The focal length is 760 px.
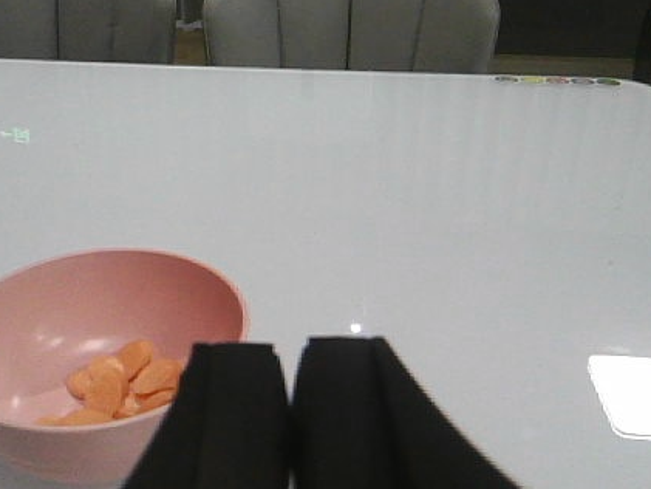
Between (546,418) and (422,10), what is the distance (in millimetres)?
986

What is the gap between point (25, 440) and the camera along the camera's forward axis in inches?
11.26

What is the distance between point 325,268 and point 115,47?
964mm

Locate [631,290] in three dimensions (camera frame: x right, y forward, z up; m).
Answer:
(0.192, 0.502, -0.028)

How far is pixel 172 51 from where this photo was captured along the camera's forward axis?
1.270m

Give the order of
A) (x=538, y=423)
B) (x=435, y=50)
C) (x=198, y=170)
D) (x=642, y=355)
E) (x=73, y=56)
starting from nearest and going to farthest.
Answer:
(x=538, y=423), (x=642, y=355), (x=198, y=170), (x=435, y=50), (x=73, y=56)

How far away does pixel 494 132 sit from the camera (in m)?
0.734

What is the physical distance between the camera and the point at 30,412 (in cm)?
36.4

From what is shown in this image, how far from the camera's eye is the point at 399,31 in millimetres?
1281

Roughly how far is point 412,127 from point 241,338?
437 millimetres

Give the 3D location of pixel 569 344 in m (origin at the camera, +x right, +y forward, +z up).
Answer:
(0.137, 0.447, -0.055)

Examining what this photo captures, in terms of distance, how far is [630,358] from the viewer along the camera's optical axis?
17.33 inches

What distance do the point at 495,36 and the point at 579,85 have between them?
366 millimetres

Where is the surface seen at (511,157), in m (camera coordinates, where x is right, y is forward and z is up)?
(0.163, 0.683, 0.078)

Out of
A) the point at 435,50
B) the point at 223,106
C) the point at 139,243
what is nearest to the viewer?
the point at 139,243

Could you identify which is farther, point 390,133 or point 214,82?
point 214,82

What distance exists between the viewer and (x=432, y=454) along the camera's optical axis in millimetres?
89

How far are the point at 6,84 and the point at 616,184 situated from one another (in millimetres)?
624

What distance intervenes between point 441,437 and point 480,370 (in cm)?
33.9

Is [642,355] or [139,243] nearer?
[642,355]

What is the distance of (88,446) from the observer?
290 millimetres

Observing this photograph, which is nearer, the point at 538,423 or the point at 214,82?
the point at 538,423

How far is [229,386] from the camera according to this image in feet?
0.339
